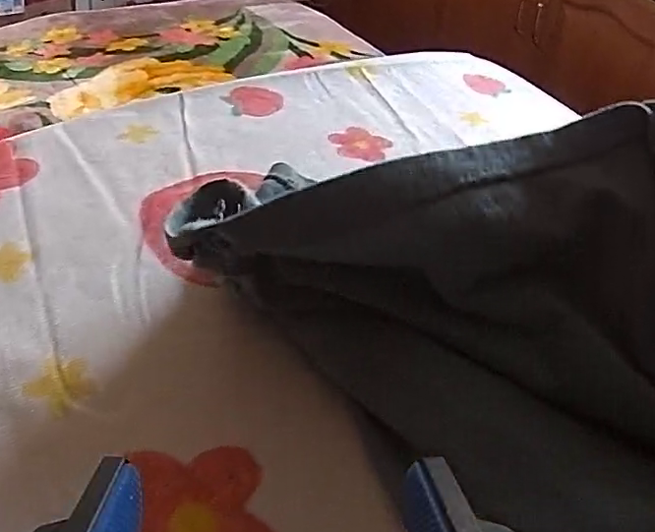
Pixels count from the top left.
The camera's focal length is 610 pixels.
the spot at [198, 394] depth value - 19 cm
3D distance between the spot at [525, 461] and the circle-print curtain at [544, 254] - Not in view
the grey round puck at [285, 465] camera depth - Grey round puck not visible
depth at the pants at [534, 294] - 20 cm
